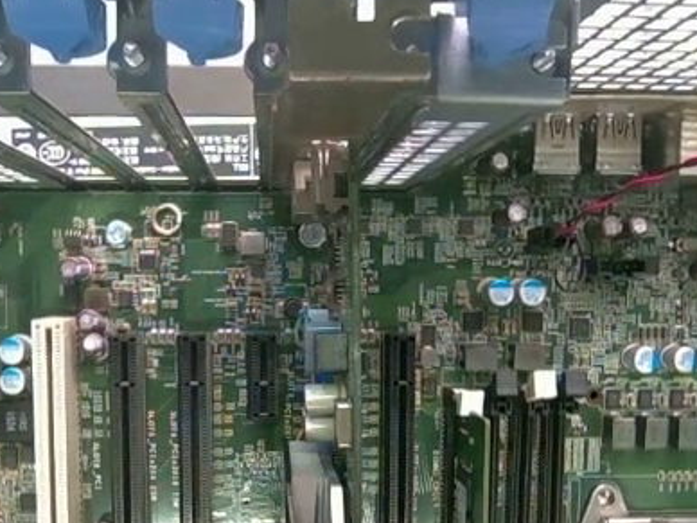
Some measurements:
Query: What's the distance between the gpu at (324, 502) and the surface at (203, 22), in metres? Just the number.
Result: 0.082
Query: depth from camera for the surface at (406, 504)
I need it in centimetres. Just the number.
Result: 21.5
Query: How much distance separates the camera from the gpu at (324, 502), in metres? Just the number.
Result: 0.125
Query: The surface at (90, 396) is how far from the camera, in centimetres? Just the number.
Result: 20.5
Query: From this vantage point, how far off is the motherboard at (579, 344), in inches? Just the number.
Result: 8.8
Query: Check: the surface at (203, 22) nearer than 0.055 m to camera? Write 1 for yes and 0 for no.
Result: 0
